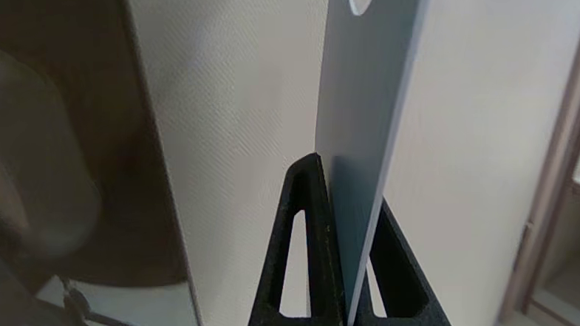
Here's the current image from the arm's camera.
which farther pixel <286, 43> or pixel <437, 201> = Pixel <437, 201>.
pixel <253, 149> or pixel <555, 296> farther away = Pixel <555, 296>.
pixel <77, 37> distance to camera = 0.153 m.
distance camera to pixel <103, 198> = 0.185 m.
